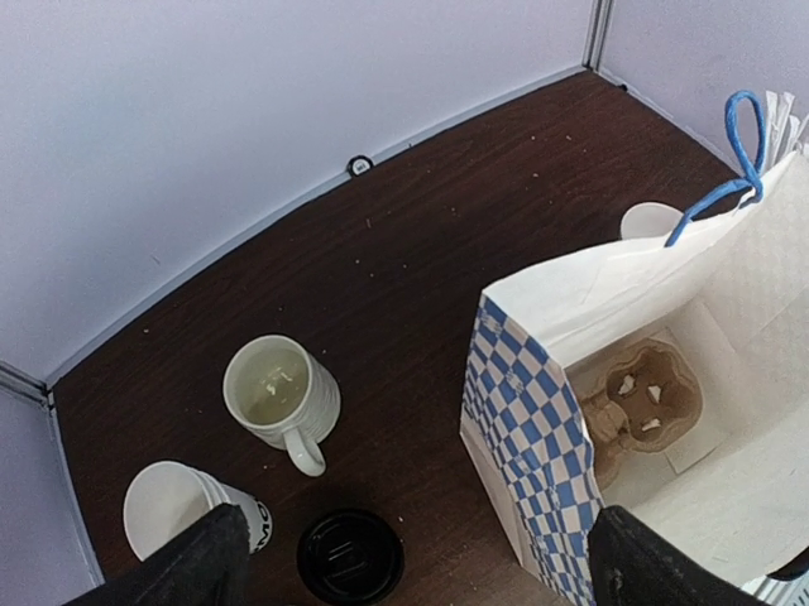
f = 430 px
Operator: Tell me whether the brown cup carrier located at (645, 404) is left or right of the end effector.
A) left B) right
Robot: B
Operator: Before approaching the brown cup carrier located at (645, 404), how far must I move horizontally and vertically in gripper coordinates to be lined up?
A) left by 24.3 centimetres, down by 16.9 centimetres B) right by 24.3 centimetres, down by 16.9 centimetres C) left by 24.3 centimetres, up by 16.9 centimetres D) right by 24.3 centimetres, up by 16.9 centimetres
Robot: B
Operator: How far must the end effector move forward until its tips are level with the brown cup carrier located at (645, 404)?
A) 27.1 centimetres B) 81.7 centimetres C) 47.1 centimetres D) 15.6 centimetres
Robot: A
